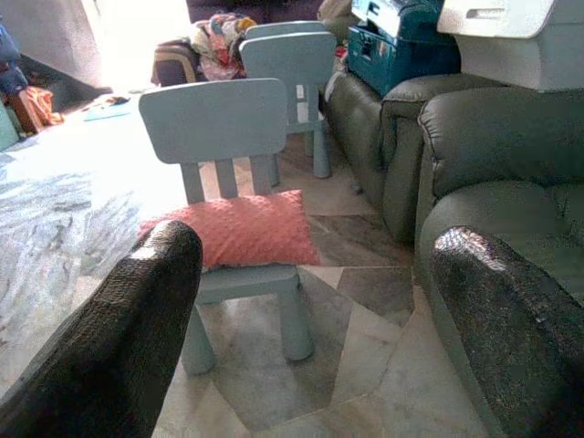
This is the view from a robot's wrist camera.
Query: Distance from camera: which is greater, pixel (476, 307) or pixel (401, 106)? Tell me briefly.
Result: Farther: pixel (401, 106)
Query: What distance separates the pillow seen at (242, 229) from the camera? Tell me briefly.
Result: Approximately 81.4 centimeters.
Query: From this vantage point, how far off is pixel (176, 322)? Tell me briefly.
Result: 8.2 centimeters.
